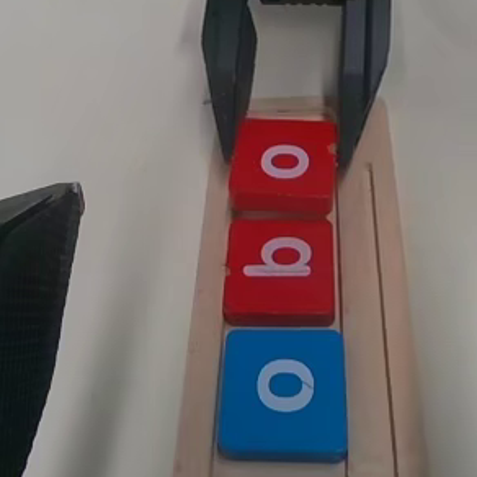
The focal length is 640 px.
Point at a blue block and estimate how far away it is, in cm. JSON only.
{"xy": [283, 396], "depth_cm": 15.5}
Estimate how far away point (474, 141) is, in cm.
21.9
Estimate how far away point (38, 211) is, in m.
0.088
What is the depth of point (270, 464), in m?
0.153
